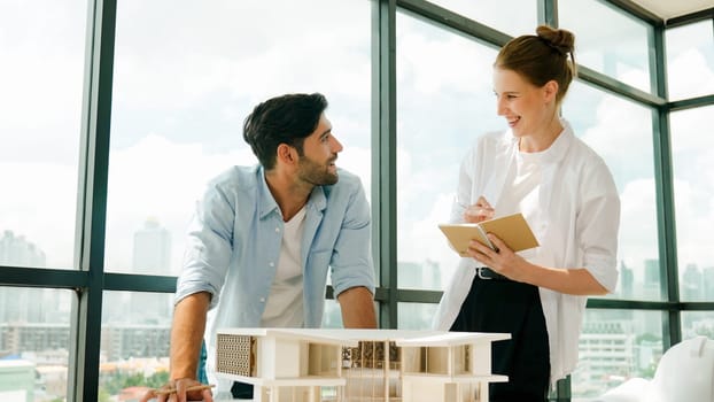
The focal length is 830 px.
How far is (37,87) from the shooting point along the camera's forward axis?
7.95ft

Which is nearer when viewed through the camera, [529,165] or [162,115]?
[529,165]

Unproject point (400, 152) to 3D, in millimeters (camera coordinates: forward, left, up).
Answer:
(3541, -185, 209)

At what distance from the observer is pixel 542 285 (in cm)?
215

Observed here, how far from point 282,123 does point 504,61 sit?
64 cm

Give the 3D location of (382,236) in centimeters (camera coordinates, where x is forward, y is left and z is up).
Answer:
(338, -11, -14)

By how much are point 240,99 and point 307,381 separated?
6.10 ft

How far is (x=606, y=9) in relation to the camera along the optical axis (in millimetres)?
5031

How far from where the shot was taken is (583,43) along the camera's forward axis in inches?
188

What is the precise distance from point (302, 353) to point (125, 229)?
4.73 ft

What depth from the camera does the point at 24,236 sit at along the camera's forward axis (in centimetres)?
236

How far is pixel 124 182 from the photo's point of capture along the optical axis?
258 centimetres

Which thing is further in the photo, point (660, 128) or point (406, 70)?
point (660, 128)

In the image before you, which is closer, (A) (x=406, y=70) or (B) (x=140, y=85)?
(B) (x=140, y=85)

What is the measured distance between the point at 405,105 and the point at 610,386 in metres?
2.20

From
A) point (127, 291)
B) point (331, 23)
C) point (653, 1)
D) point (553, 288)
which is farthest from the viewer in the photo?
point (653, 1)

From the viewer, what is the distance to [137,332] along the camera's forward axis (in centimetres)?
257

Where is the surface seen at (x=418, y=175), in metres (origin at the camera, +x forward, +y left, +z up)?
(3.62, -0.27, 0.11)

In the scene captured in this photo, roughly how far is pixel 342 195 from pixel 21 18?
1.07 meters

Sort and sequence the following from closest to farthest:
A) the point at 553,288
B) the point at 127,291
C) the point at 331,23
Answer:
the point at 553,288
the point at 127,291
the point at 331,23

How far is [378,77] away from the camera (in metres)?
3.45

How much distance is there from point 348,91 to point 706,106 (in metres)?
2.98

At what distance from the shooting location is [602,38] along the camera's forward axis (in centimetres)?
493
